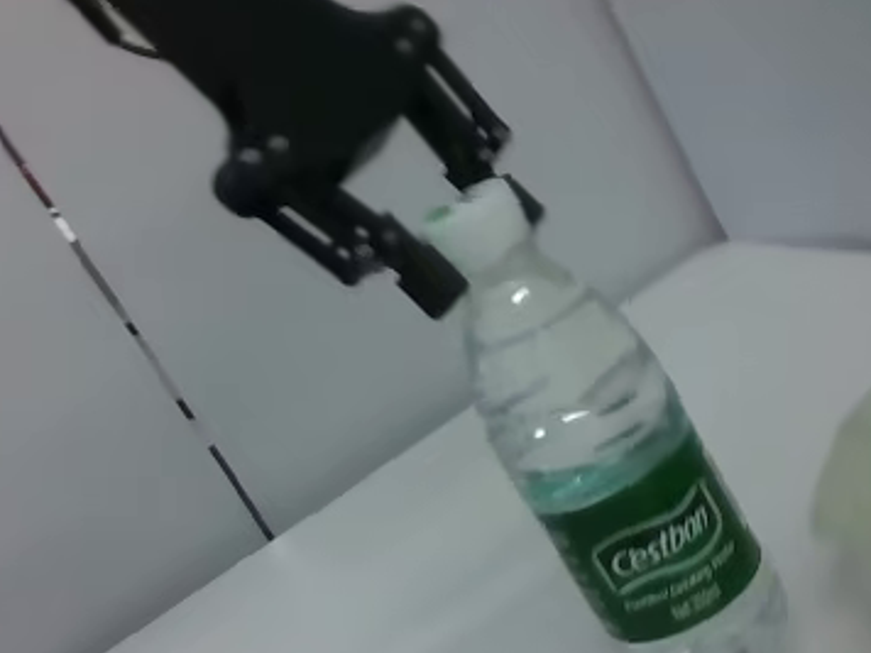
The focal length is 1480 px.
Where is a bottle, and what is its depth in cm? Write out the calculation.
Location: (595, 439)
Edge pixels: (527, 500), (681, 404)
Size in the image = sqrt((681 - 527)^2 + (500 - 404)^2) = 181 px
Real size ≈ 5.8 cm
Depth = focal length * real size / size in the image = 1480 * 5.8 / 181 = 47.4 cm
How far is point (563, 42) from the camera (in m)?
0.912
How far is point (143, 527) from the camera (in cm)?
89.5
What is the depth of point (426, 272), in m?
0.458
